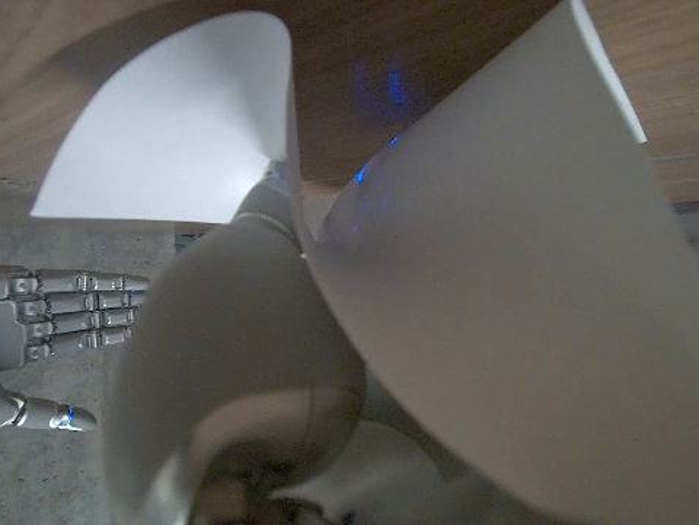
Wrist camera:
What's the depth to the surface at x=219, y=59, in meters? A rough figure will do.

0.10m

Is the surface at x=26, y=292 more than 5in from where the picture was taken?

yes

